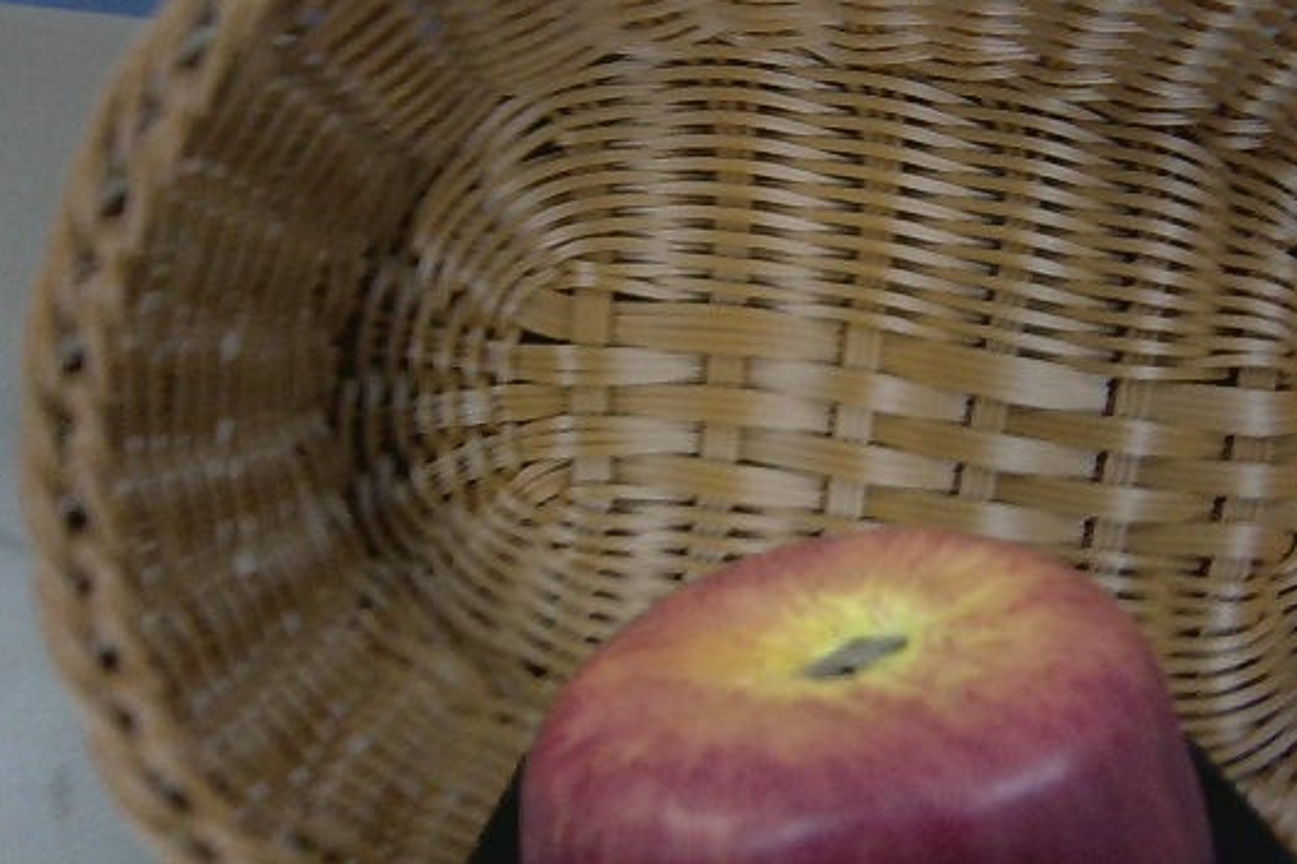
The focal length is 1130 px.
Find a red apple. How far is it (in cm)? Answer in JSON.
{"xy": [894, 745], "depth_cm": 11.9}
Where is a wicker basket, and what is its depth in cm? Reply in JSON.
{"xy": [632, 192], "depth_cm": 25.8}
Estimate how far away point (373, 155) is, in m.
0.238
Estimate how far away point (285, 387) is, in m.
0.235
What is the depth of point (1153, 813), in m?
0.123
